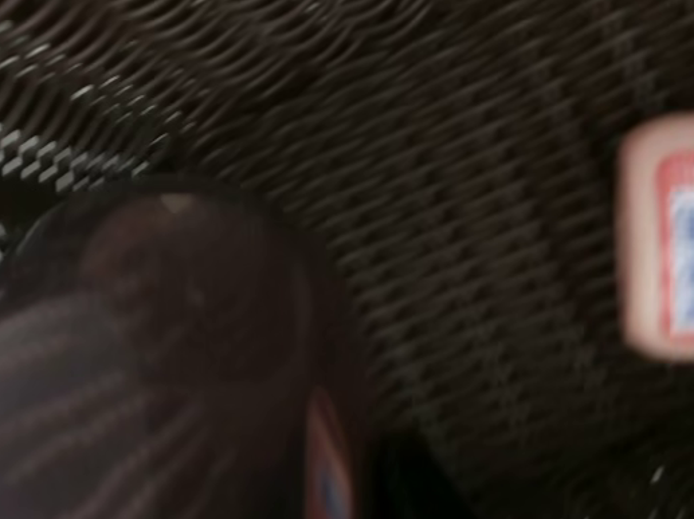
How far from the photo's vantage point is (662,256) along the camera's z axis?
180 millimetres

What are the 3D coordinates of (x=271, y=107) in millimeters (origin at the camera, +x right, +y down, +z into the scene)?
(-22, -44, 235)

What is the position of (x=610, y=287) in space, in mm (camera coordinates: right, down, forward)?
(70, 7, 218)

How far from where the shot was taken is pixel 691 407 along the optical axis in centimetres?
21.6

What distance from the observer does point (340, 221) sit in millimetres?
232

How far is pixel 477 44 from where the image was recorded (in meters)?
0.22

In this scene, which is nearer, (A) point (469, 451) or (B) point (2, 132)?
(B) point (2, 132)

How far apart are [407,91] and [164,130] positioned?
0.235 ft

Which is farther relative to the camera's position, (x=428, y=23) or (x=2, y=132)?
(x=428, y=23)

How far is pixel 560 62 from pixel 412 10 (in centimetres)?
4.2

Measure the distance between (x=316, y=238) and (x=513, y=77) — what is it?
70 mm

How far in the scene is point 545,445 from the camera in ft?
0.74

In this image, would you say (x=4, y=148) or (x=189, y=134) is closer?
(x=4, y=148)

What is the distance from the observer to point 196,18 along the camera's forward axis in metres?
0.20

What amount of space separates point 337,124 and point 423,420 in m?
0.09

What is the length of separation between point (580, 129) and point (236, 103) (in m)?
0.10

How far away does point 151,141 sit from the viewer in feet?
0.78

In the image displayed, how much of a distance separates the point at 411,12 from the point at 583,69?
0.157 ft

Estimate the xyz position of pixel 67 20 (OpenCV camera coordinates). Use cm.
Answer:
(-6.4, -5.4, 18.6)

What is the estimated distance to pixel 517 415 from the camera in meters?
0.23

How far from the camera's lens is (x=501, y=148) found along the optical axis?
0.22m
